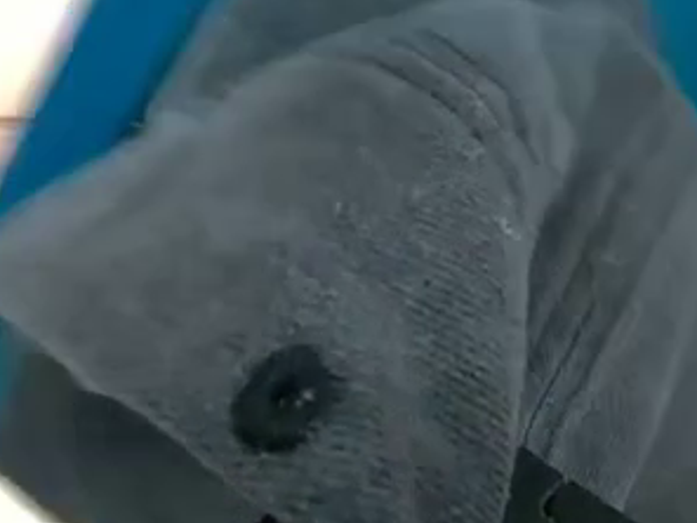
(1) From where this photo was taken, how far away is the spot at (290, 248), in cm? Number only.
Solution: 7.7
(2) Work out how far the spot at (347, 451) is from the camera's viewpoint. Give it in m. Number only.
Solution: 0.067
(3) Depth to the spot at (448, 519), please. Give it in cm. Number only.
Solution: 6.8
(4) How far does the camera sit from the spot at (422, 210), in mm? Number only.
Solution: 82
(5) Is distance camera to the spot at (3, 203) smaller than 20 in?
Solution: Yes.
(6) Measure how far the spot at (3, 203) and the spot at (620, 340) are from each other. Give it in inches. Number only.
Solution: 5.6
